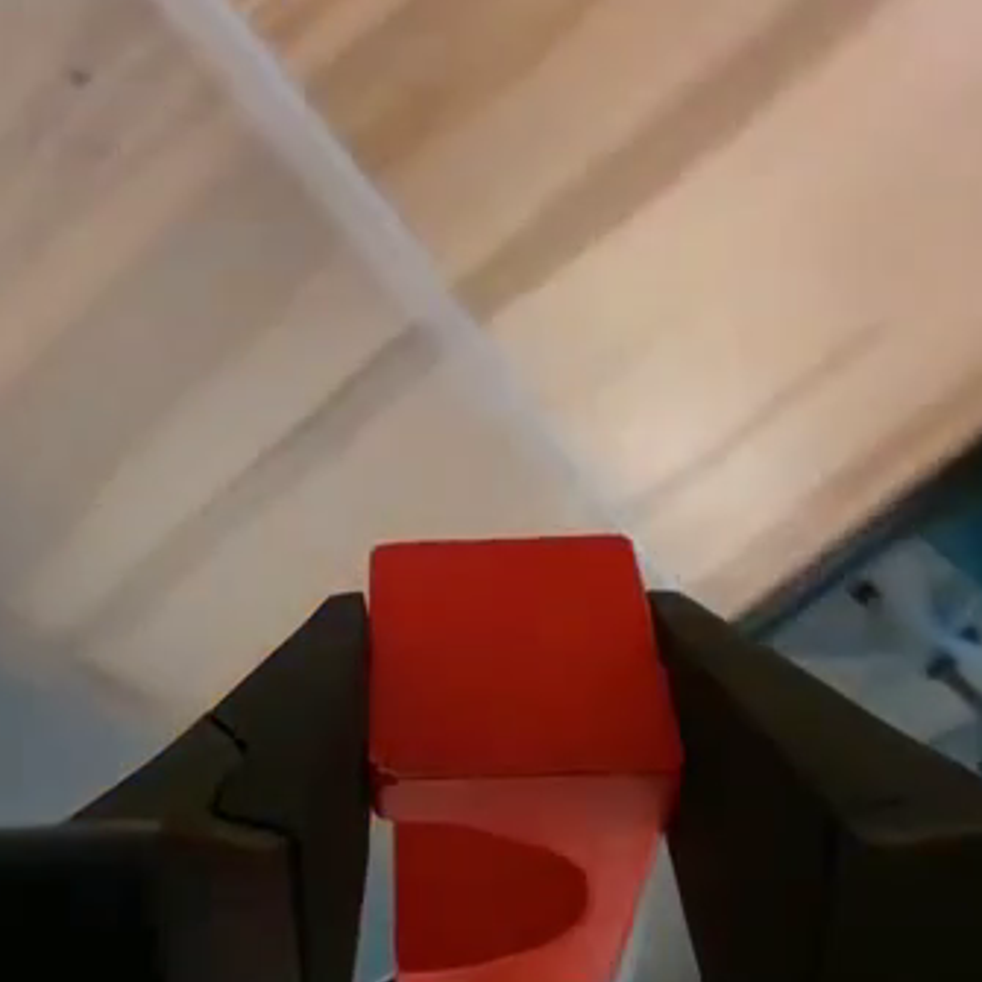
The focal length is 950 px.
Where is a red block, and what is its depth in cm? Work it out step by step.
Position in the image: (508, 663)
Endpoints: (374, 771), (682, 757)
Size in pixels = √((682 - 374)² + (771 - 757)²) = 308 px
Real size ≈ 2.8 cm
Depth = focal length · real size / size in pixels = 950 · 2.8 / 308 = 8.6 cm
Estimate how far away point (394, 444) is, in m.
0.212
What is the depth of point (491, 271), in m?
0.199
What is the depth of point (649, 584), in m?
0.262
